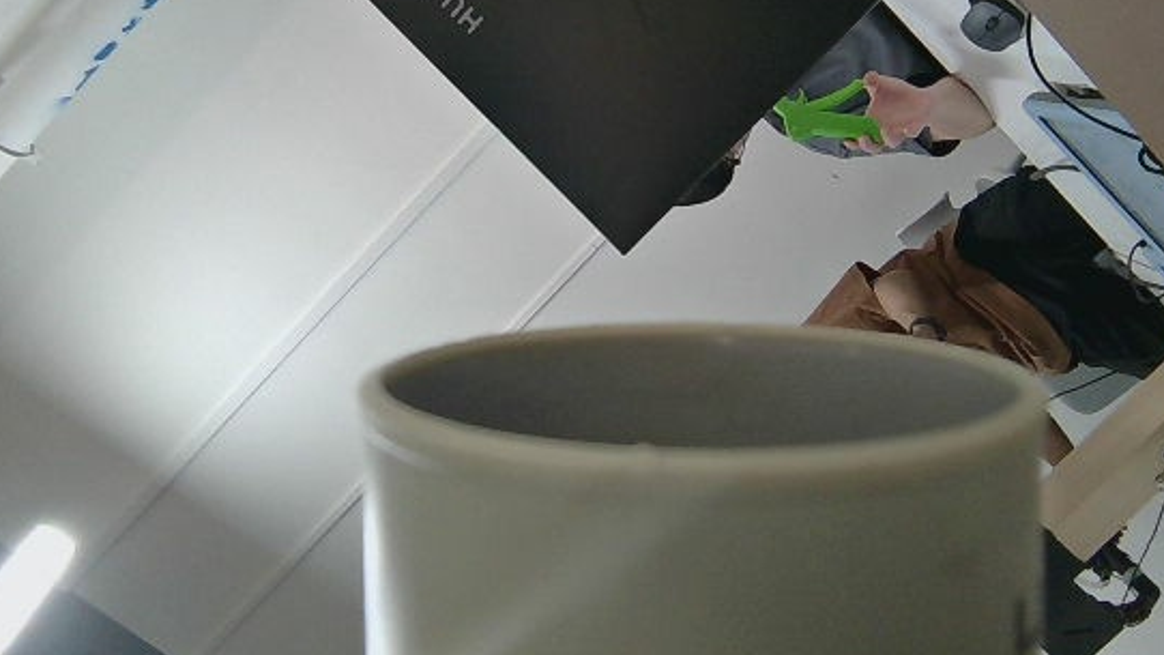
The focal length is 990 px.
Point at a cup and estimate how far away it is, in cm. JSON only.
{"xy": [619, 514], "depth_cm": 9.0}
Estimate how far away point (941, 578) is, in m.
0.097
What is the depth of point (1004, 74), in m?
1.269
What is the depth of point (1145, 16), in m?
0.606
